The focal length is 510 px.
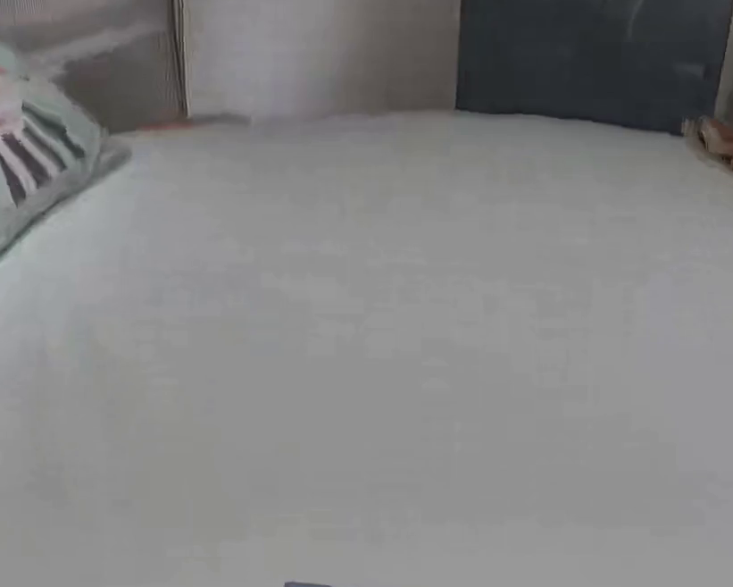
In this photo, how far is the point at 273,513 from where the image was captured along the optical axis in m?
0.246

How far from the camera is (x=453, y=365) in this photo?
0.339m

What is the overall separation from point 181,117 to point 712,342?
2541 mm

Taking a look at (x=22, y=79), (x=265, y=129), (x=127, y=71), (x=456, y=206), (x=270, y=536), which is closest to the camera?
(x=270, y=536)

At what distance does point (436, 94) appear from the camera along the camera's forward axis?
2452 millimetres

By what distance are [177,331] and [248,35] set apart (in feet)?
7.670

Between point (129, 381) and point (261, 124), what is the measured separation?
29.41 inches

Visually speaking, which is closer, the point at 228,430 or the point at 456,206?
the point at 228,430

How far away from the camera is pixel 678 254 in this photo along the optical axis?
0.482m

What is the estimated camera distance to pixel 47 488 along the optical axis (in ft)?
0.860

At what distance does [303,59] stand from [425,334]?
92.32 inches

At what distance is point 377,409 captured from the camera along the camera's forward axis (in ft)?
1.008

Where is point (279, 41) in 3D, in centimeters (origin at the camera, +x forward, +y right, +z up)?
(230.8, -44.1, 123.5)

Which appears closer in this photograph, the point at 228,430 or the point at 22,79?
the point at 228,430

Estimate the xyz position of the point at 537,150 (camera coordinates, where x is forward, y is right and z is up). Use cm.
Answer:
(78.6, 27.2, 24.1)

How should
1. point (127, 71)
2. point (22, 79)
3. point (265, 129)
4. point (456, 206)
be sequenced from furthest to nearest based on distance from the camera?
point (127, 71)
point (265, 129)
point (22, 79)
point (456, 206)

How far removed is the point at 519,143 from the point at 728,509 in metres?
0.704

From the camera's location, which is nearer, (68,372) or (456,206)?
(68,372)

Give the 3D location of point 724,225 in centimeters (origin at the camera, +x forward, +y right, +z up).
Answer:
(56.1, 46.5, 10.9)

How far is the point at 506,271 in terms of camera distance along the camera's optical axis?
447 millimetres

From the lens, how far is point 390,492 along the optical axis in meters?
0.253

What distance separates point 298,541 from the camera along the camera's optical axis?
23.0cm

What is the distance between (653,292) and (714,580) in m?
0.285
